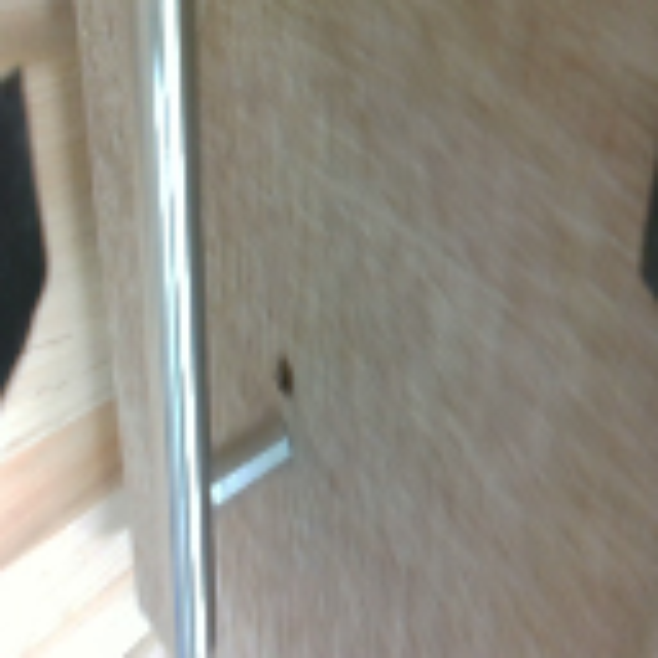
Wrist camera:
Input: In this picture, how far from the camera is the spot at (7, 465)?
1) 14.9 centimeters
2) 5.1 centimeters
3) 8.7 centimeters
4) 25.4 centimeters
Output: 4)
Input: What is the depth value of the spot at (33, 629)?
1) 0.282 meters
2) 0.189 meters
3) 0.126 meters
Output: 1)
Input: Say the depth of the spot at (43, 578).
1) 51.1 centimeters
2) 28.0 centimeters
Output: 2)
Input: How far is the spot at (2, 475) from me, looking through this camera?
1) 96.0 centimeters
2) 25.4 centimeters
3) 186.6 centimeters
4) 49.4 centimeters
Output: 2)
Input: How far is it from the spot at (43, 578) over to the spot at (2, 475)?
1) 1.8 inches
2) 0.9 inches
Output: 1)
